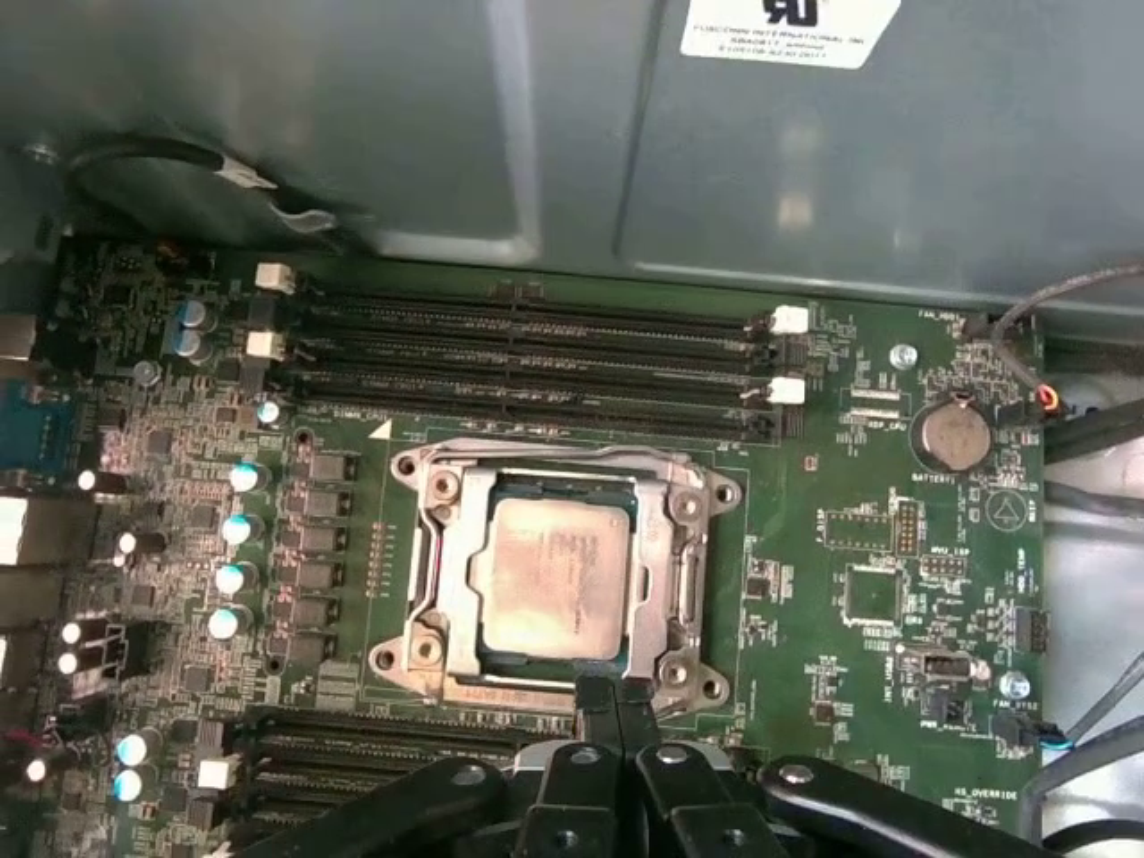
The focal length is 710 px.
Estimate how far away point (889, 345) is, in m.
0.216
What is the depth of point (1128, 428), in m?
0.221
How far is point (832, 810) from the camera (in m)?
0.099
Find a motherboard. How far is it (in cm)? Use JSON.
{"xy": [403, 496], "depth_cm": 20.9}
